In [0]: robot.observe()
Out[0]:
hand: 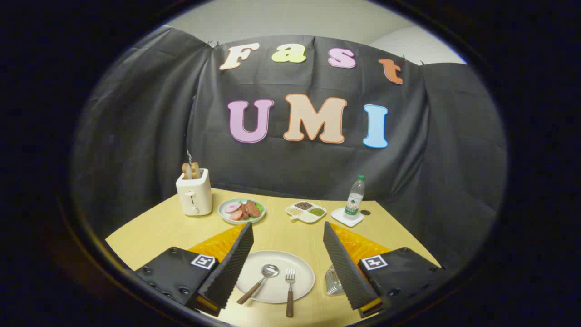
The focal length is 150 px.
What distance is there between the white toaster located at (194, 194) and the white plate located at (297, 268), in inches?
The white toaster located at (194, 194) and the white plate located at (297, 268) are 18.6 in apart.

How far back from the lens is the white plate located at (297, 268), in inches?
Measured from the camera, the white plate located at (297, 268) is 12.6 in away.

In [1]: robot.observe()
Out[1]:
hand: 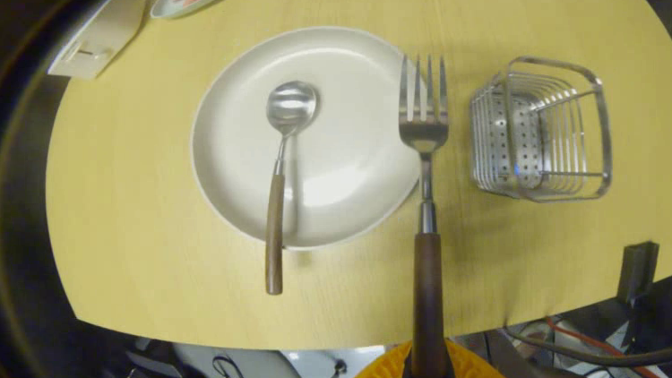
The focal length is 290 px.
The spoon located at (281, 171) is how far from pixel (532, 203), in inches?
Going straight from pixel (532, 203) to the spoon located at (281, 171) covers 8.9 in.

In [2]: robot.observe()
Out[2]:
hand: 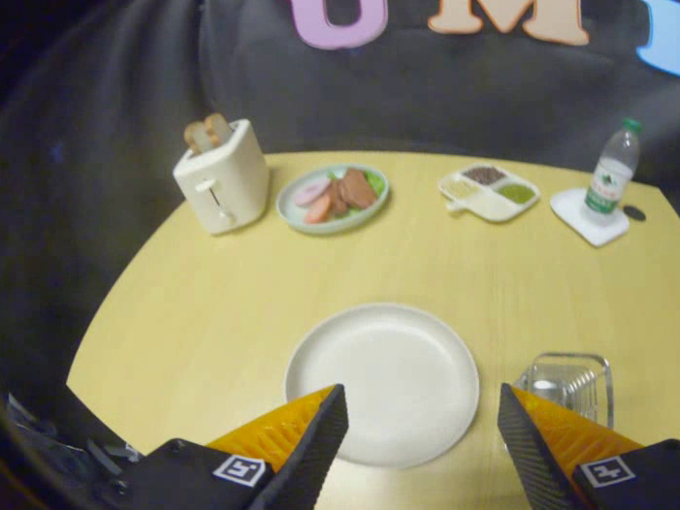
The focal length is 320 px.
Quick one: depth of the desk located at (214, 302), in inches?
In this image, the depth of the desk located at (214, 302) is roughly 17.7 in.

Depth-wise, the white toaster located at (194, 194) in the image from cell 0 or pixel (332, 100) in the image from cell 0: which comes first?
Of the white toaster located at (194, 194) in the image from cell 0 and pixel (332, 100) in the image from cell 0, the camera is closer to the white toaster located at (194, 194) in the image from cell 0.

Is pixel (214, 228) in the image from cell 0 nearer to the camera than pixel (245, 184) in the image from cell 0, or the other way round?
Looking at pixel (245, 184) in the image from cell 0 and pixel (214, 228) in the image from cell 0, what sits nearer the lens is pixel (214, 228) in the image from cell 0.

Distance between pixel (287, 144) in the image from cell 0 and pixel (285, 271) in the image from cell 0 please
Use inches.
Measured in 3D, the distance from pixel (287, 144) in the image from cell 0 to pixel (285, 271) in the image from cell 0 is 28.5 in.

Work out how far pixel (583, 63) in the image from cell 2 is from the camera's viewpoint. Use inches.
Pixel (583, 63) in the image from cell 2 lies at roughly 15.6 in from the camera.

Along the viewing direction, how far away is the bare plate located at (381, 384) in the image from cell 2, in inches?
The z-distance from the camera to the bare plate located at (381, 384) in the image from cell 2 is 12.1 in.

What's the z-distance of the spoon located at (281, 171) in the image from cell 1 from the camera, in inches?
From the lens, the spoon located at (281, 171) in the image from cell 1 is about 9.4 in away.

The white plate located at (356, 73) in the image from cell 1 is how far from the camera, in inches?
The distance between the camera and the white plate located at (356, 73) in the image from cell 1 comes out to 9.8 in.

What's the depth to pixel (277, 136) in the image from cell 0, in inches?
Judging by eye, pixel (277, 136) in the image from cell 0 is 32.9 in from the camera.

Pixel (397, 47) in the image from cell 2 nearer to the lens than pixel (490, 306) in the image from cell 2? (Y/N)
N.

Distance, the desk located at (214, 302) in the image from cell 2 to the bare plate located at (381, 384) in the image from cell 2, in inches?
As the crow flies, the desk located at (214, 302) in the image from cell 2 to the bare plate located at (381, 384) in the image from cell 2 is 11.1 in.

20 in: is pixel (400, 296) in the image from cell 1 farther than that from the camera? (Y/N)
N.

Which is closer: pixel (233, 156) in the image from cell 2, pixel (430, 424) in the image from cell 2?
In the comparison between pixel (233, 156) in the image from cell 2 and pixel (430, 424) in the image from cell 2, the closer to the camera is pixel (430, 424) in the image from cell 2.

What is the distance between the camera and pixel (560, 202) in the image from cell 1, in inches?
Pixel (560, 202) in the image from cell 1 lies at roughly 8.7 in from the camera.

